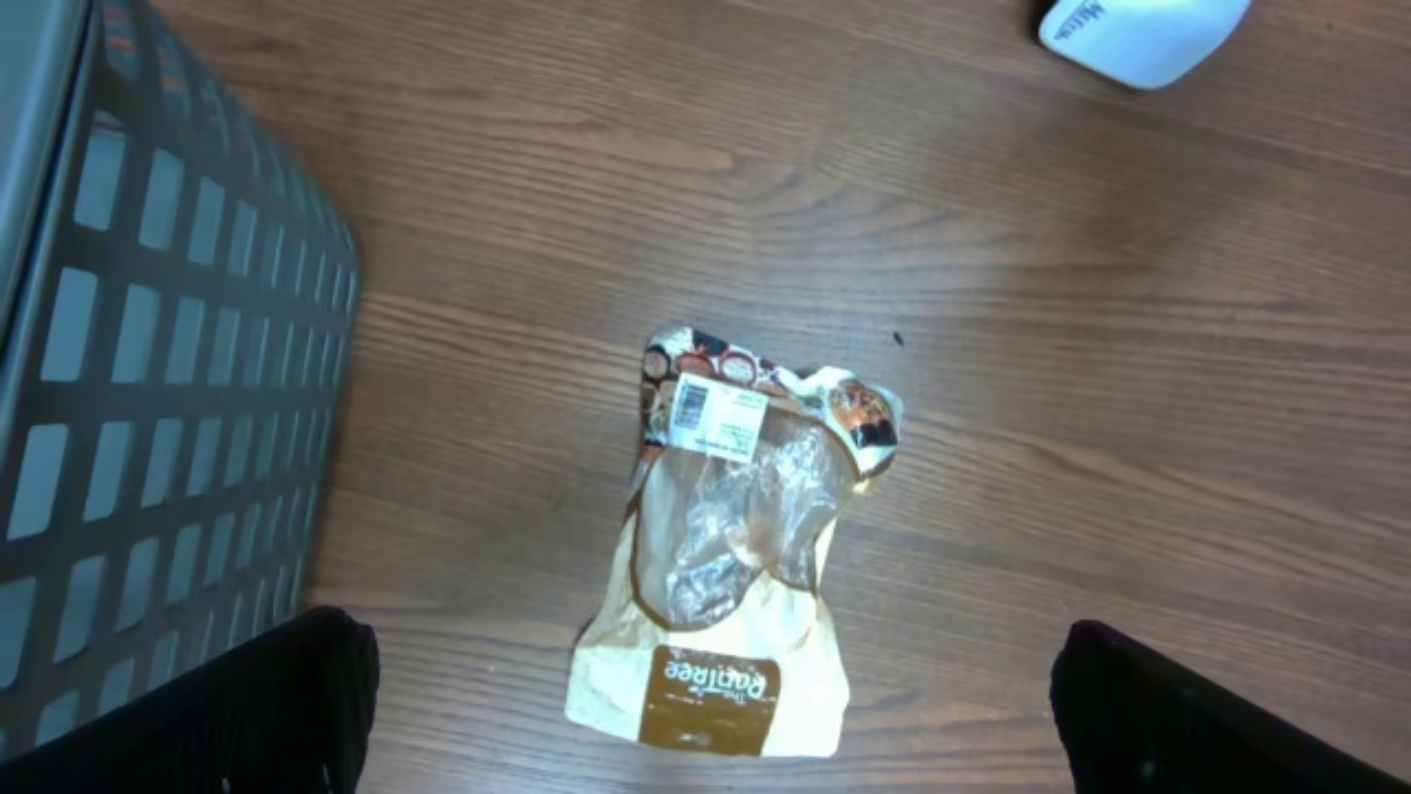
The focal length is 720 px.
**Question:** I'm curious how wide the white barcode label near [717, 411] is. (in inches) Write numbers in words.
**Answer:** two inches

